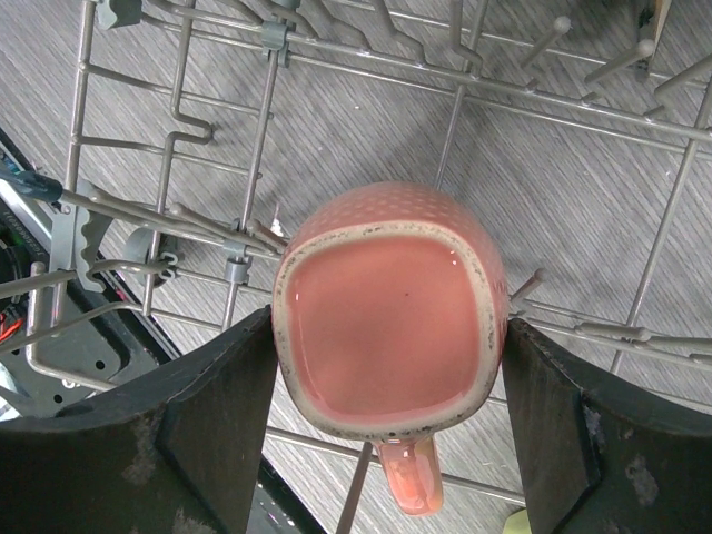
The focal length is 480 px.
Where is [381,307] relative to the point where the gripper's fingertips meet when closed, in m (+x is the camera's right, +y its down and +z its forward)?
(-0.004, -0.007, -0.029)

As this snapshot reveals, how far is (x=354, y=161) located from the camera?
269 mm

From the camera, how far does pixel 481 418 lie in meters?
0.286

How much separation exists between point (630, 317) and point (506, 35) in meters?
0.160

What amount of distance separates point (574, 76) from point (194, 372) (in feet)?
0.770

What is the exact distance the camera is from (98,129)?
294 mm

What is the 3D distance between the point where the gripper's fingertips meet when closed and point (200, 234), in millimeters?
131

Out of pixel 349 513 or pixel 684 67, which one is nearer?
pixel 349 513

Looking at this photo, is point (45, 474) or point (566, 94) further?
point (566, 94)

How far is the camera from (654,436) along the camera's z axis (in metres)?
0.058

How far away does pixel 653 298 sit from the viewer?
0.254 m

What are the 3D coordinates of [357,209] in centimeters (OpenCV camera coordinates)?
(0.1, -1.5, 12.4)

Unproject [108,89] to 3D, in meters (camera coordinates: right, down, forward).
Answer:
(-0.141, -0.102, 0.288)

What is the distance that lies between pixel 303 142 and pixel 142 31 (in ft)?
0.353

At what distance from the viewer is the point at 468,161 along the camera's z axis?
0.846ft

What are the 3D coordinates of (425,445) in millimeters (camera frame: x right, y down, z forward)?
(19, 49, 131)

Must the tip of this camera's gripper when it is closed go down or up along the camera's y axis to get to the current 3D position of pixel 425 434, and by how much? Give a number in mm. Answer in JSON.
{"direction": "down", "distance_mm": 27}

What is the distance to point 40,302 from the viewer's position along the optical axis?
0.213m

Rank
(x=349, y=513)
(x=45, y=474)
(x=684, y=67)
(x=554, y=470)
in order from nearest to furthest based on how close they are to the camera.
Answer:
1. (x=45, y=474)
2. (x=554, y=470)
3. (x=349, y=513)
4. (x=684, y=67)

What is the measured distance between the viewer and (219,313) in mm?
303

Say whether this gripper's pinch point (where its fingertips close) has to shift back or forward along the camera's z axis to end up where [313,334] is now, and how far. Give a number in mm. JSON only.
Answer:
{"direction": "back", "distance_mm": 26}

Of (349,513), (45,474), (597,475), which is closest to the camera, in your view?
(45,474)

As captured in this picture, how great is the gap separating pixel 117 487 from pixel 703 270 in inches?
11.31

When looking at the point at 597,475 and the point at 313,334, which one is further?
the point at 313,334

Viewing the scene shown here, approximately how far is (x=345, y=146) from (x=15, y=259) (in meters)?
0.210

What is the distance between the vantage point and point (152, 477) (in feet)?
0.247
